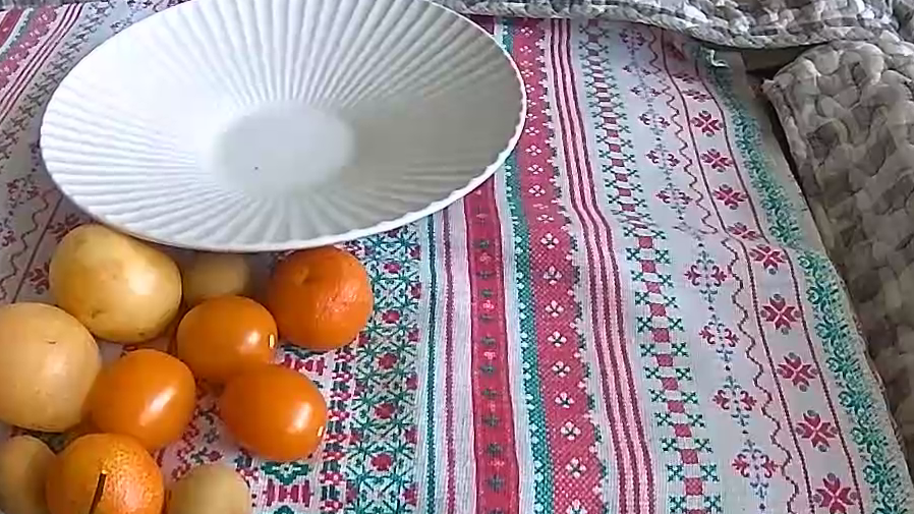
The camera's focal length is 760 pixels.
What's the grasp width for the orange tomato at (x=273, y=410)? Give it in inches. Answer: approximately 1.4 in
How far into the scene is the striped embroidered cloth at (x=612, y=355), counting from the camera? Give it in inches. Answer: approximately 11.2 in
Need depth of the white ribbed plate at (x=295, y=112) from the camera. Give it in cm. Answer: approximately 35.4 cm
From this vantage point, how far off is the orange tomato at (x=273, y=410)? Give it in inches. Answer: approximately 9.3 in
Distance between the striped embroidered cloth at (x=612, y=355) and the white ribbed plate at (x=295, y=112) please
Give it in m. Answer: approximately 0.195 m
